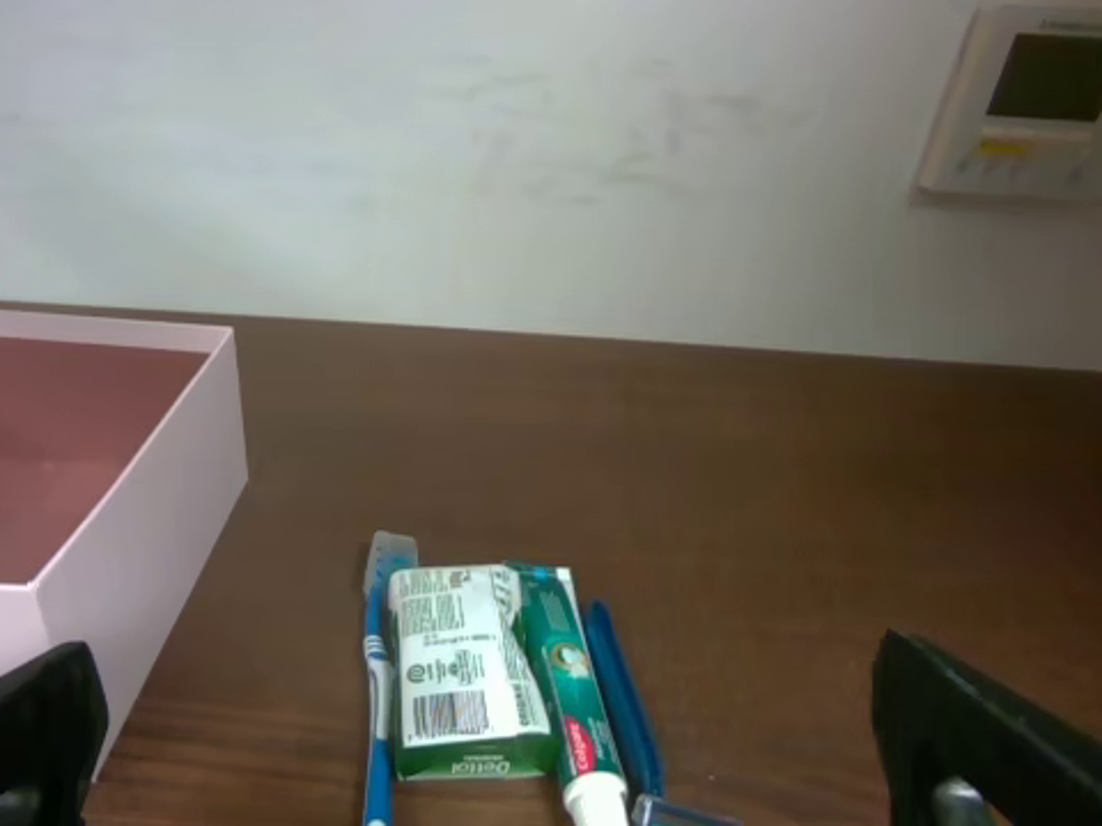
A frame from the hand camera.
Input: Panning a tight window horizontally from the green packet at pixel column 471, row 723 toward the wall thermostat: is that a pan to the left or right?
1) left
2) right
Output: 2)
Input: If the wall thermostat got shoved away from the green packet at pixel column 471, row 723, would it move to the right from the camera's view?
1) yes
2) no
Output: 1)
